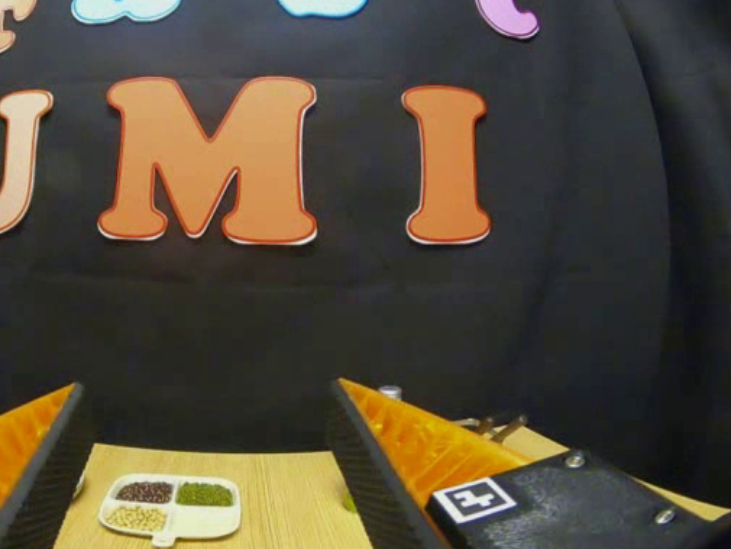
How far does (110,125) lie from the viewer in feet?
2.301

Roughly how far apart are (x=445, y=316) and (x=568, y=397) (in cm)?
37.3

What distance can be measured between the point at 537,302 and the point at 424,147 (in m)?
0.399

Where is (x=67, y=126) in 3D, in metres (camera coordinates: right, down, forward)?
(-0.522, -0.296, 0.683)

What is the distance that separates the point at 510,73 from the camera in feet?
2.906

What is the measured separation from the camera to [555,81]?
3.008 feet

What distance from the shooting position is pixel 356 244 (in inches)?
31.14

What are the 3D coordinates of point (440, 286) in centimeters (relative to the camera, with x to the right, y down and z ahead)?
(13.3, 2.6, 82.7)

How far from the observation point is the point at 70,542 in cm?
35.0

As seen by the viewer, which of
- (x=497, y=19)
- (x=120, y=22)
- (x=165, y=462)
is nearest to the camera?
(x=165, y=462)

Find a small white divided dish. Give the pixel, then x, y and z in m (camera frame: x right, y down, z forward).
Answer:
(172,509), at (-0.186, 0.319, 0.453)

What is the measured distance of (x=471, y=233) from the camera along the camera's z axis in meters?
0.843

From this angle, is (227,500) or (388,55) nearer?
(227,500)

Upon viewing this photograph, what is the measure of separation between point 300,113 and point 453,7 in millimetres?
470

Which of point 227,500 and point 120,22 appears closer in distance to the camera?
point 227,500

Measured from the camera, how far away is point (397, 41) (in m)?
0.825

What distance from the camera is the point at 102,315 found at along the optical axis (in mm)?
704

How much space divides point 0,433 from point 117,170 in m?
0.735
